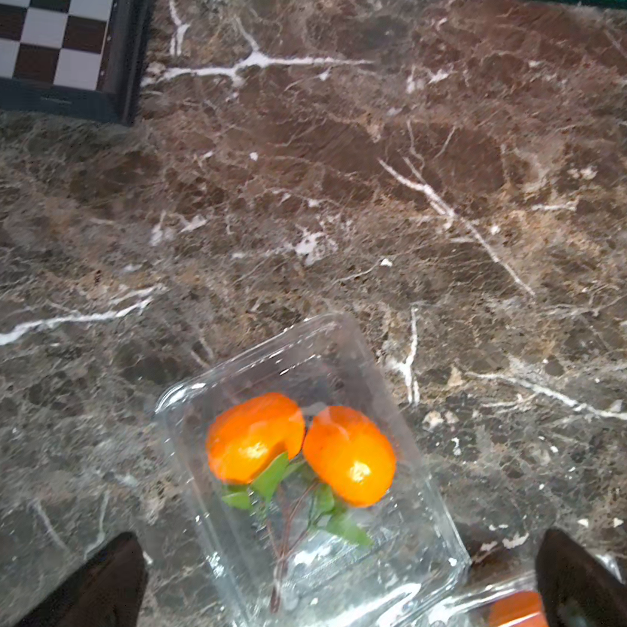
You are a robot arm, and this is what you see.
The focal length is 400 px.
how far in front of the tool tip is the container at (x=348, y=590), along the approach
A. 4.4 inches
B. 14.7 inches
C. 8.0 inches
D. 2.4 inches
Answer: A
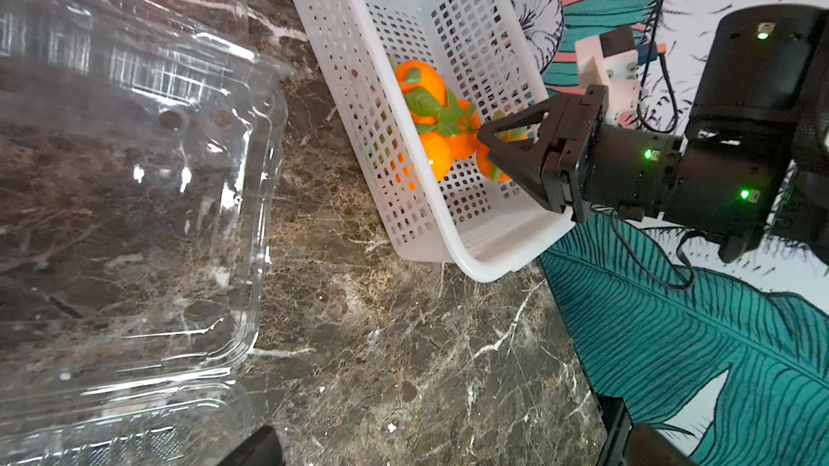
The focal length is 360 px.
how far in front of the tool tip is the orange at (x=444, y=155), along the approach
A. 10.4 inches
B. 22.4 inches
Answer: A
